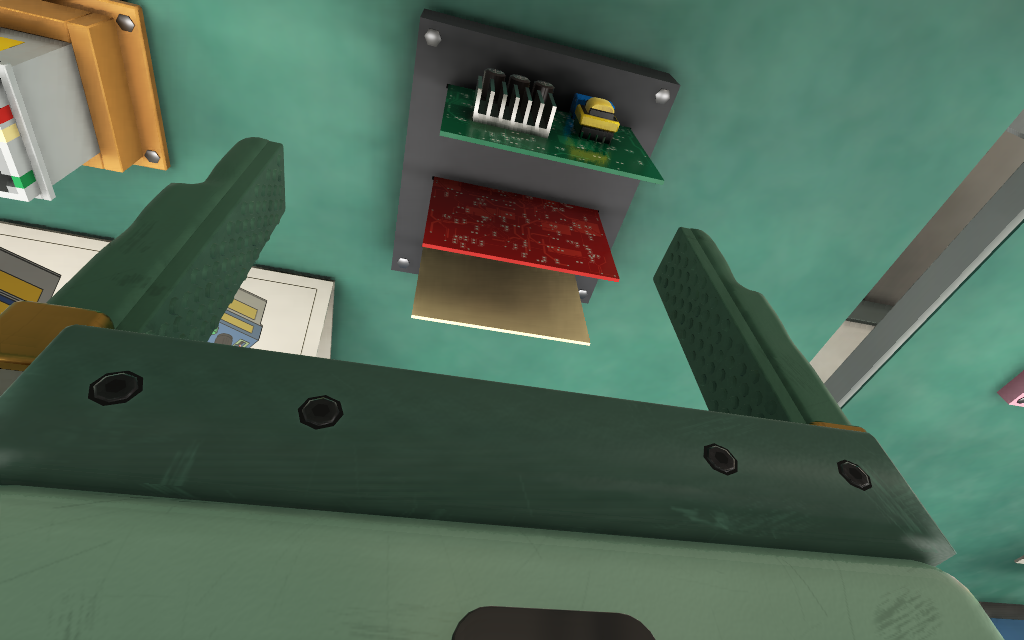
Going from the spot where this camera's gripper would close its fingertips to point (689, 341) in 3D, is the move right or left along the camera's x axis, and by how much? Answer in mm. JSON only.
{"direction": "right", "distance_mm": 54}

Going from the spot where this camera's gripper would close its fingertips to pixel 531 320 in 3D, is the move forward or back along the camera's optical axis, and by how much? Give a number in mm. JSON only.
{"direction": "forward", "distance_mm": 136}

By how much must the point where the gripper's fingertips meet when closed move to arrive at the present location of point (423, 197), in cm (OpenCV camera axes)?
(-4.4, -4.1, 14.8)

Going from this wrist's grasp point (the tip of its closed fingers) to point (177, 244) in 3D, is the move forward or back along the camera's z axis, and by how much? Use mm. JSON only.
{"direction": "back", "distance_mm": 57}

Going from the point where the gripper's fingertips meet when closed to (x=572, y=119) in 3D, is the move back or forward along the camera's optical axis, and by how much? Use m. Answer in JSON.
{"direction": "forward", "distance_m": 0.112}

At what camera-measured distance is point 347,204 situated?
0.32m

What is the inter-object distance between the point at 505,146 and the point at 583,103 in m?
0.07

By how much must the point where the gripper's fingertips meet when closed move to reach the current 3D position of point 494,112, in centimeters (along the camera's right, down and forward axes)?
(-0.1, -6.2, 7.8)

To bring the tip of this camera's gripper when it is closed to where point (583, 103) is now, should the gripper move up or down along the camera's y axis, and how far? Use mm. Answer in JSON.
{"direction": "up", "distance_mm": 78}

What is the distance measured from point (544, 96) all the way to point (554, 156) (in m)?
0.05

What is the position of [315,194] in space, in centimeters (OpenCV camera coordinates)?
(-12.0, -7.7, 31.7)

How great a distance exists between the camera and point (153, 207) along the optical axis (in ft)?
0.33

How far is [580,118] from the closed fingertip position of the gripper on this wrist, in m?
0.12

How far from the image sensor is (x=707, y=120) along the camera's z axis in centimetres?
29.8

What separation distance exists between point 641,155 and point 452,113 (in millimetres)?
89

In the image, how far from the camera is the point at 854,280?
0.38 metres

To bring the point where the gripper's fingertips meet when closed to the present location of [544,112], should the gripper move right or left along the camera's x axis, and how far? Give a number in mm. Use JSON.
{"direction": "right", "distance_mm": 22}

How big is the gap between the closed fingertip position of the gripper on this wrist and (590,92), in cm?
15.1

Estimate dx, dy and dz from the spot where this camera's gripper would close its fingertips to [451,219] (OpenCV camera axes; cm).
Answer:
(-2.3, -2.1, 11.0)

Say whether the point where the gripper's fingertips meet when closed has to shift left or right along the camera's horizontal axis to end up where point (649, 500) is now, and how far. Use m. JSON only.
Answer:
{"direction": "right", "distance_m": 0.023}
